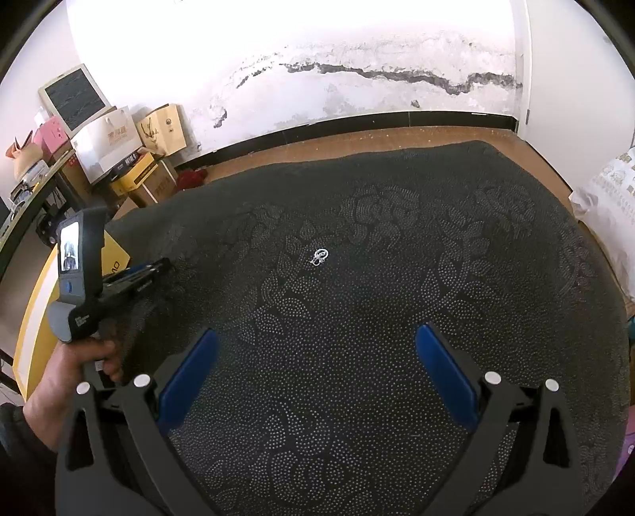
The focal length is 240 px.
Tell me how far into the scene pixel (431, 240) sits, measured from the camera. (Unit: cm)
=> Around 21.8 cm.
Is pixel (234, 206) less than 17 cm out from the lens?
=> nope
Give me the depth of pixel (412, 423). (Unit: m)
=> About 0.130 m.
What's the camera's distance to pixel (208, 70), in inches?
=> 40.3 in, roughly.
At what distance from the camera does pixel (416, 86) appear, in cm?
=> Close to 107.8 cm.
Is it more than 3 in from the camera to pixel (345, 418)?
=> yep
